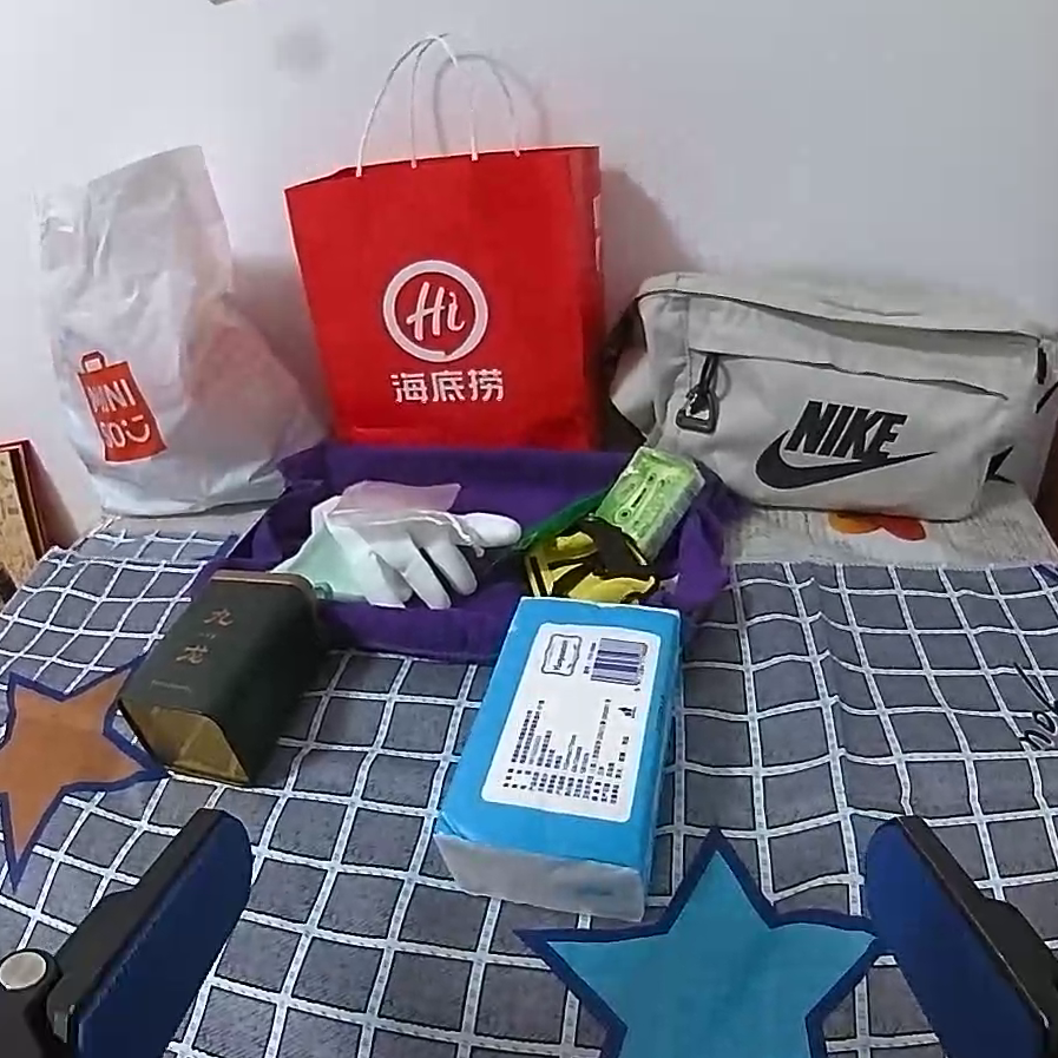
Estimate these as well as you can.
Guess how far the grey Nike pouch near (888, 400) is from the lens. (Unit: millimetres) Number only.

499

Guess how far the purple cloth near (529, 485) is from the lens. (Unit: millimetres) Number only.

592

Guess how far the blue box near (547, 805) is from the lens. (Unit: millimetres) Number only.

299

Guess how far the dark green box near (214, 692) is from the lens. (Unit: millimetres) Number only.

353

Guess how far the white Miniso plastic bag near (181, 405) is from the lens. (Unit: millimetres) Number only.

514

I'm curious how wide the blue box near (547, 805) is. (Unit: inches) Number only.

3.5

